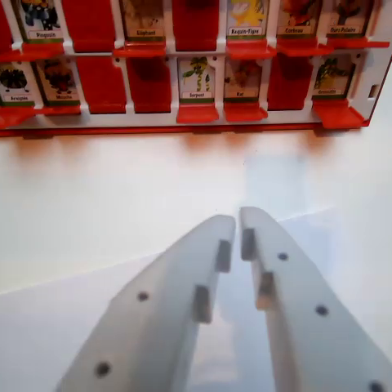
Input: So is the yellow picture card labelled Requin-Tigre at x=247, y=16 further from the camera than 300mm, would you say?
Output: no
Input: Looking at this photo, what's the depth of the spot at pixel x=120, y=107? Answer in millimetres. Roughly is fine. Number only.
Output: 200
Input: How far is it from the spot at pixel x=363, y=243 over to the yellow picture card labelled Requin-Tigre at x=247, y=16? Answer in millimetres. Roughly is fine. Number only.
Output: 174
